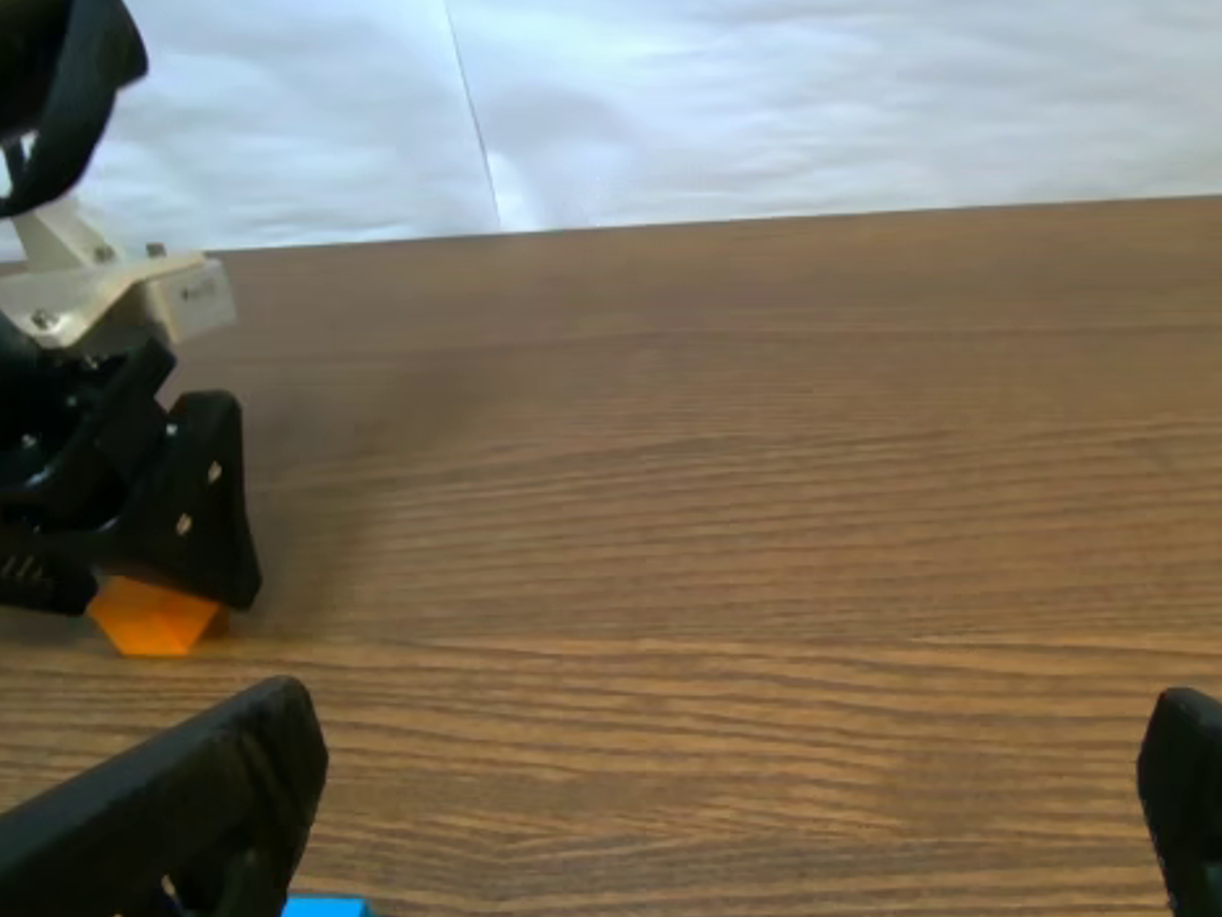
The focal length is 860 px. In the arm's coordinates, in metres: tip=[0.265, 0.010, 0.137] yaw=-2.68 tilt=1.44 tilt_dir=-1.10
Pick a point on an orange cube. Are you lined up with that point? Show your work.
Orange cube: pixel (152, 618)
Spot straight below the gripper: below the picture
Offset right in the picture ≈ -0.225 m
Offset up in the picture ≈ 0.154 m
Picture right, in the arm's axes = (cos(yaw), sin(yaw)) = (cos(-2.68), sin(-2.68)) = (-0.895, -0.445)
Picture up, in the arm's axes = (-sin(yaw), cos(yaw)) = (0.445, -0.895)
Move = offset right × picture right + offset up × picture up = -0.225 × (-0.895, -0.445) + 0.154 × (0.445, -0.895) = (0.270, -0.038) m
Goal = tip + move = (0.265, 0.010) + (0.270, -0.038) = (0.535, -0.028) m
Length of the move = √(0.270² + (-0.038)²) = 0.273 m
Lined up (within 0.02 m)? 0.273 ≥ 0.02, so no
